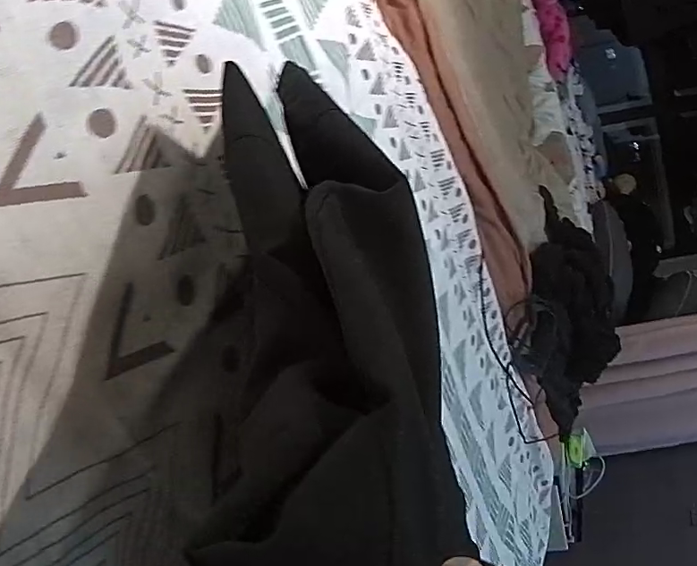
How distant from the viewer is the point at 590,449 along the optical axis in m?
1.842

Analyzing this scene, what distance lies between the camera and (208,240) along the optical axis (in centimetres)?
28.5

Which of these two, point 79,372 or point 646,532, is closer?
point 79,372

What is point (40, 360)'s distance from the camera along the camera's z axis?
0.581 ft

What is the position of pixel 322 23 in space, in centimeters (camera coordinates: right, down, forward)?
(-2.5, -26.5, 51.7)

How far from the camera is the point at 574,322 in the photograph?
110.0cm

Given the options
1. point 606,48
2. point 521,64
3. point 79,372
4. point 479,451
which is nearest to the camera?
point 79,372

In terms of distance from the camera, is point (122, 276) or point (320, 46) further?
point (320, 46)

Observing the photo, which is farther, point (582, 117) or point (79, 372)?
point (582, 117)

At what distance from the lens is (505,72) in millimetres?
1304

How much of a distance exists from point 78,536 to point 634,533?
85.51 inches

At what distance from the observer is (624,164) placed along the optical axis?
2.453 m

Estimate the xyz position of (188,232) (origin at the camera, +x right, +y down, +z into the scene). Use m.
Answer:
(-0.081, -0.027, 0.272)

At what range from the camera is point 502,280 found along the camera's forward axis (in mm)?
1007

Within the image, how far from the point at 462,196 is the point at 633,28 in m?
1.415

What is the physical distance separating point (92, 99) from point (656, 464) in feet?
7.856

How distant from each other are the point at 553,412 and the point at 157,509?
1.086 m

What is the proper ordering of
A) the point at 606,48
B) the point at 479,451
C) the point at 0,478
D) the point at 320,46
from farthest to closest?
the point at 606,48 > the point at 479,451 > the point at 320,46 > the point at 0,478

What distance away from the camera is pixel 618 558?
1.702 meters

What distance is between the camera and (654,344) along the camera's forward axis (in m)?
1.699

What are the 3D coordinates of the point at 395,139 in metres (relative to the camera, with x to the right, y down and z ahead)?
(0.058, -0.177, 0.664)

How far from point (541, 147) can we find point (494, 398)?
1015mm
